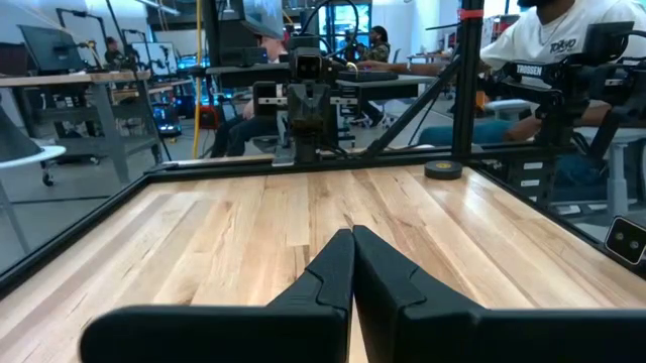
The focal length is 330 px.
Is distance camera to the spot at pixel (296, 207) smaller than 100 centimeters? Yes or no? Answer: Yes
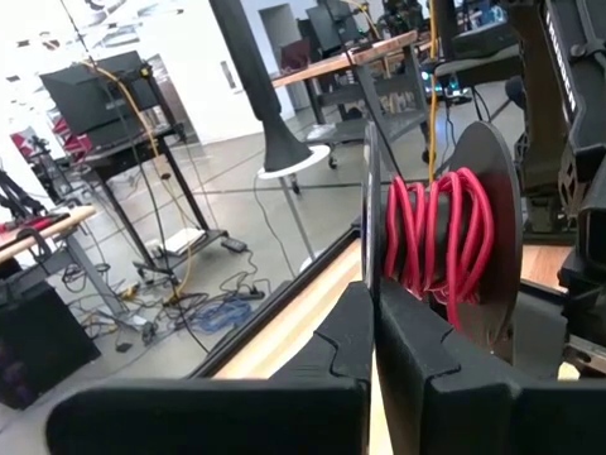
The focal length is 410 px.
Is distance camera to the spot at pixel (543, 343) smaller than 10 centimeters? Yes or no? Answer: No
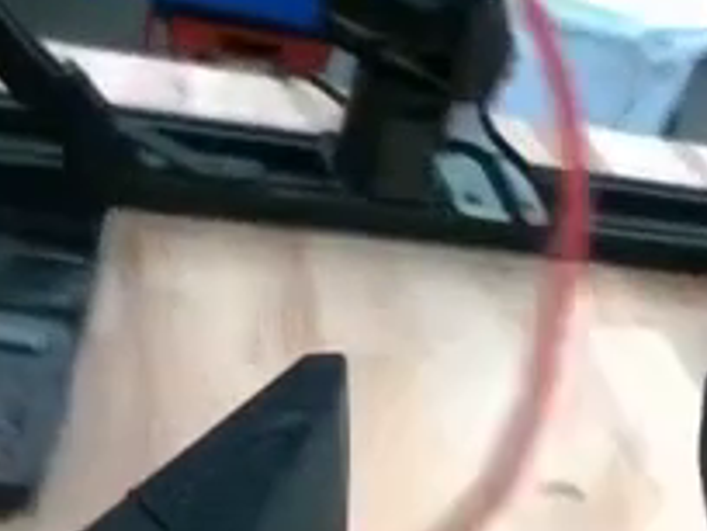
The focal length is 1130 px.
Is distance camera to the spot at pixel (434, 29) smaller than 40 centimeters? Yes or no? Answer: No
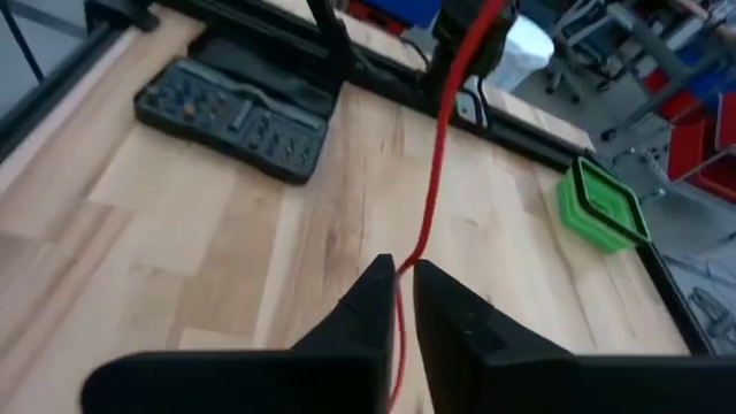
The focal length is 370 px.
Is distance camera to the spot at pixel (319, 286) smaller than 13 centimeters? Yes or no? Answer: No
